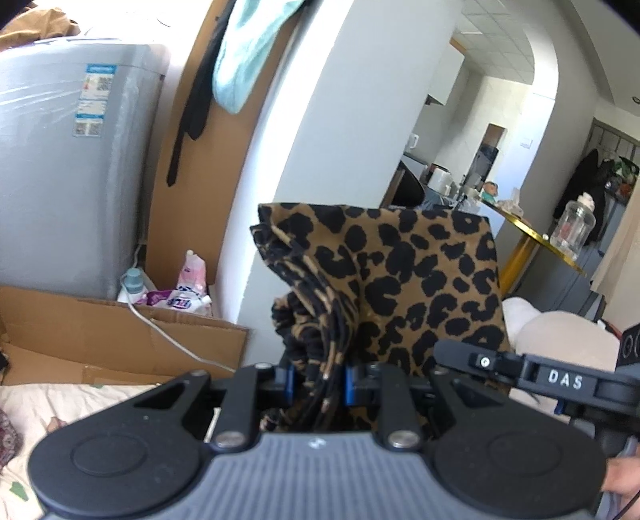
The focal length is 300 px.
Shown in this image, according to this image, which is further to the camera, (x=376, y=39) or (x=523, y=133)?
(x=523, y=133)

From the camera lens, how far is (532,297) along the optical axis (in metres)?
1.949

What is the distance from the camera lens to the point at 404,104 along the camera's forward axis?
0.460 meters

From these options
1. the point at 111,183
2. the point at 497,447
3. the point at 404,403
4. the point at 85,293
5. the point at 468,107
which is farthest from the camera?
the point at 468,107

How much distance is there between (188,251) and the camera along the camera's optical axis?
81.9 centimetres

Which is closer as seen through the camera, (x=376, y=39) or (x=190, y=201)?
(x=376, y=39)

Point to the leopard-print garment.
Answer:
(420, 280)

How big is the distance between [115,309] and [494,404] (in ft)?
2.226

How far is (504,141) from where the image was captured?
2.206m

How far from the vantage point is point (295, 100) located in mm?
474

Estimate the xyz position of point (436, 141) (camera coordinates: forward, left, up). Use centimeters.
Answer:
(278.4, -131.2, 153.9)

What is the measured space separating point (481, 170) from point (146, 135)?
2918mm

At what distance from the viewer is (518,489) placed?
0.121 feet

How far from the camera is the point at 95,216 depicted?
47.5cm

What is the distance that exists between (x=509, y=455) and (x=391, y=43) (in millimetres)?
573

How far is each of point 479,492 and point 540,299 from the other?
2569 millimetres

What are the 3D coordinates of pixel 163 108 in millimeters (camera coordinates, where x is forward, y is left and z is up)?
(648, 432, 493)

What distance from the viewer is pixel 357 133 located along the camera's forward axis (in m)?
0.484

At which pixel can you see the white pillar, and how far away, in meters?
[320, 140], 0.475 meters

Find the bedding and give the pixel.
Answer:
(60,404)

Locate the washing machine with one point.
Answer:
(68,160)
